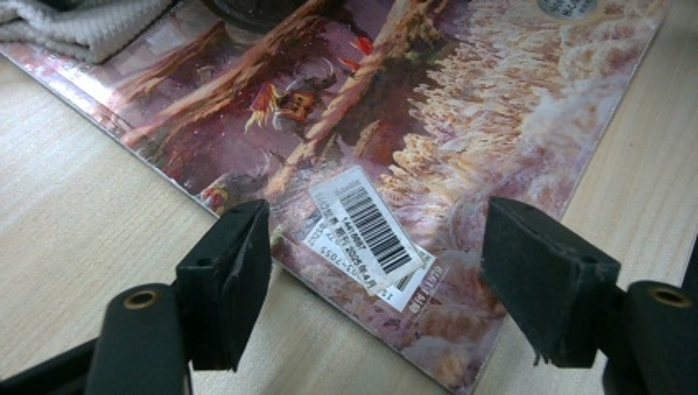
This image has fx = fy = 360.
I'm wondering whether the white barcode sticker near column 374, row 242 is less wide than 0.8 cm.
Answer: no
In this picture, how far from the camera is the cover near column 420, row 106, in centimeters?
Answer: 13.3 cm
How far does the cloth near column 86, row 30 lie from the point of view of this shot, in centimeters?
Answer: 14.9 cm
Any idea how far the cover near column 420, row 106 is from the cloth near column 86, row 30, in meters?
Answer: 0.142 m
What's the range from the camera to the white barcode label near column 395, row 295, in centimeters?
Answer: 10.4 cm
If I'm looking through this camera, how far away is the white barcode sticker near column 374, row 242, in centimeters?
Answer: 11.0 cm
